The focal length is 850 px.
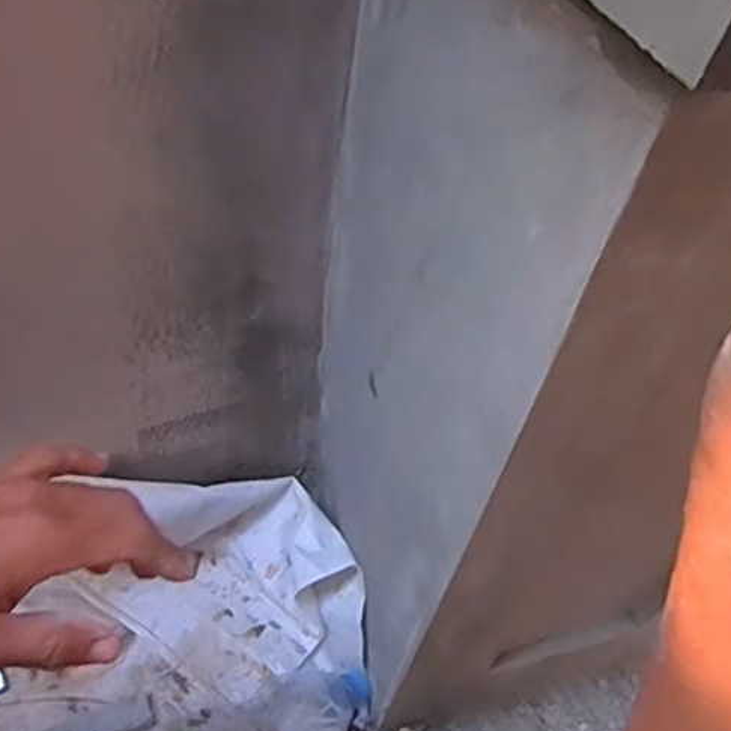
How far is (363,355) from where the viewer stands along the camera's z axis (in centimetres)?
64.1

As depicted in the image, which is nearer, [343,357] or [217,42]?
[217,42]

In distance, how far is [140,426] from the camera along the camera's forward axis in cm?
72.4

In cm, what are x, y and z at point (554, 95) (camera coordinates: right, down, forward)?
(7.7, -11.0, 36.7)

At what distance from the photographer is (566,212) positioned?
1.217ft

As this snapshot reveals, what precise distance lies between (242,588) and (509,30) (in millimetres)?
603

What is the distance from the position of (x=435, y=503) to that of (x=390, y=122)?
0.786 feet

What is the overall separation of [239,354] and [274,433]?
12.0 centimetres

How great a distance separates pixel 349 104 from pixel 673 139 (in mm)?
295

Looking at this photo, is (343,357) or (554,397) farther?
(343,357)

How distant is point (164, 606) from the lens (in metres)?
0.78

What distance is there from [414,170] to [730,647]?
1.123ft

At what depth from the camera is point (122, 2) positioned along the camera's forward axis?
472 mm

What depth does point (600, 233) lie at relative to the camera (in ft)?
1.15

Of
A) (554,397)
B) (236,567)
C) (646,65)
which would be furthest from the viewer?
(236,567)

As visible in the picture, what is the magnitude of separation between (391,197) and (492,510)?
20.4 cm

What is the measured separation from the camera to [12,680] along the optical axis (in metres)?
0.72

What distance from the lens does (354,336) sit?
0.65m

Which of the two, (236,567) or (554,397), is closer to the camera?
(554,397)

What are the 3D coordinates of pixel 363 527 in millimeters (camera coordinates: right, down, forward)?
(-2, 142, 737)

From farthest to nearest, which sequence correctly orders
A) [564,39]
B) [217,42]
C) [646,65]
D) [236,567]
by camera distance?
[236,567] > [217,42] > [564,39] > [646,65]

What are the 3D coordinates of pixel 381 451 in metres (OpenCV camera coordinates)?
(0.012, 0.068, 0.655)

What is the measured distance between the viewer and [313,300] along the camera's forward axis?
2.268 ft
